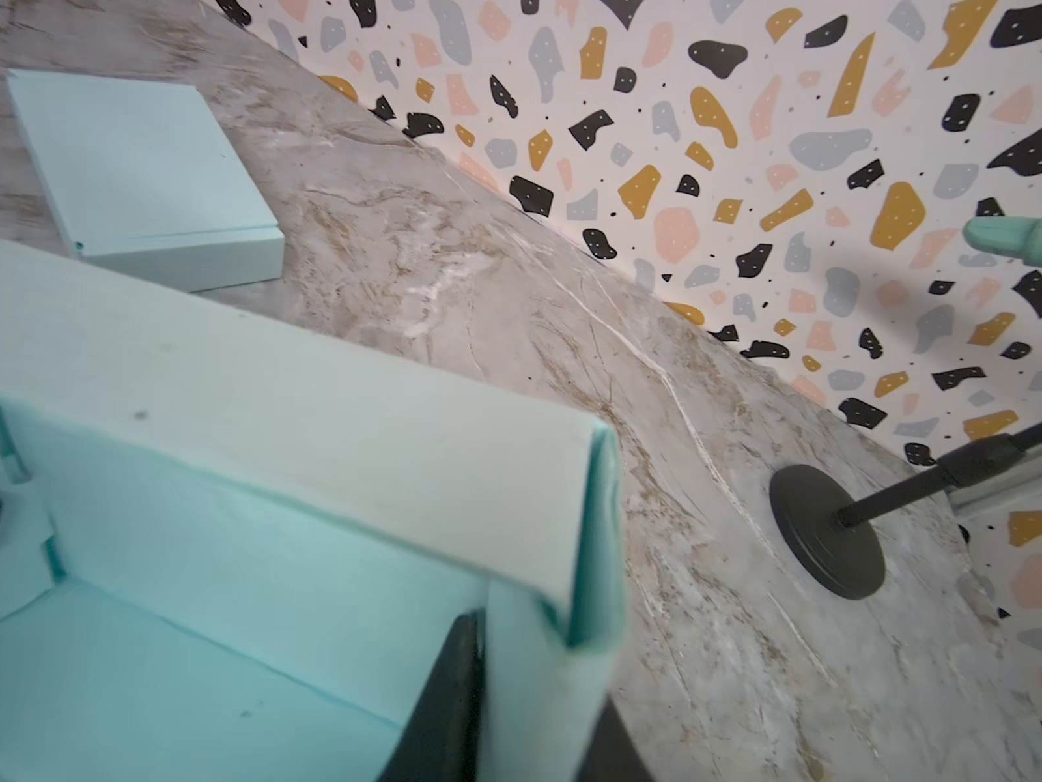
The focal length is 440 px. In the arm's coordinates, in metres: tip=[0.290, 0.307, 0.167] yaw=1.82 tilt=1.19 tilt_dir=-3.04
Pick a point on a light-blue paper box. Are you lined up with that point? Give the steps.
Light-blue paper box: at (157, 427)
Going straight down, the gripper lands at: (390, 713)
Error right in the image ≈ -0.073 m
Error up in the image ≈ 0.024 m
Image right, in the arm's axes = (cos(yaw), sin(yaw)) = (cos(1.82), sin(1.82)) = (-0.247, 0.969)
Image up, in the arm's axes = (-sin(yaw), cos(yaw)) = (-0.969, -0.247)
Move = error right × image right + error up × image up = -0.073 × (-0.247, 0.969) + 0.024 × (-0.969, -0.247) = (-0.005, -0.077) m
New position = tip + move = (0.290, 0.307) + (-0.005, -0.077) = (0.285, 0.230) m
Distance to move = √((-0.005)² + (-0.077)²) = 0.077 m
Lined up (within 0.02 m)? 0.077 ≥ 0.02, so no
